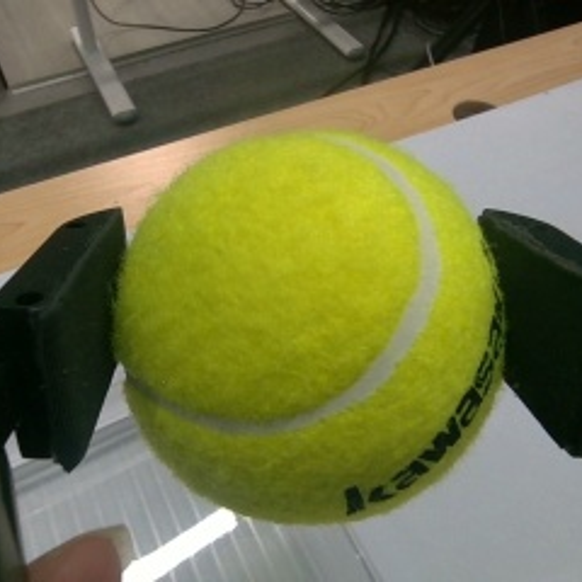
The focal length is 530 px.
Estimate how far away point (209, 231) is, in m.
0.084
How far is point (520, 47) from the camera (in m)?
0.558
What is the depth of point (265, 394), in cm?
7.8
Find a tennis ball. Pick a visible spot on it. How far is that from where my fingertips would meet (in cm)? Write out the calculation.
Where the fingertips would meet: at (290, 268), depth ~ 10.8 cm
Tennis ball: at (311, 331), depth ~ 7.6 cm
Ahead = object depth - fingertip depth = 7.6 - 10.8 = -3.2 cm
Right of the fingertips ~ 0.2 cm
Down from the fingertips ~ 1.0 cm
Total distance = sqrt(ahead**2 + right**2 + down**2) = sqrt((-3.2)**2 + 0.2**2 + 1.0**2) = 3.4 cm
